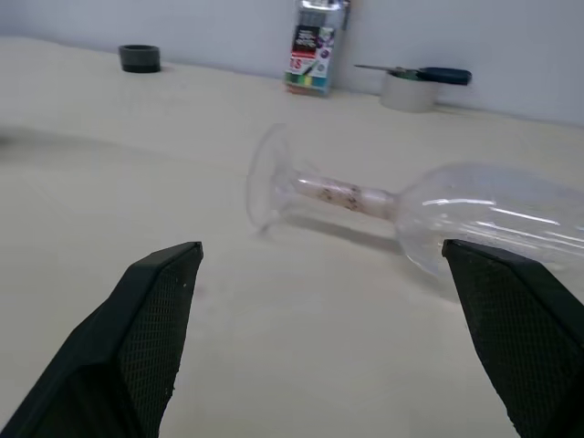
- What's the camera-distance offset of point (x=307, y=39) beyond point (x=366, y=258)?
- 0.338 m.
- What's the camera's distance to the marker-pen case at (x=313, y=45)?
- 0.560 m.
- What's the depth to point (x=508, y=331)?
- 0.074 m.
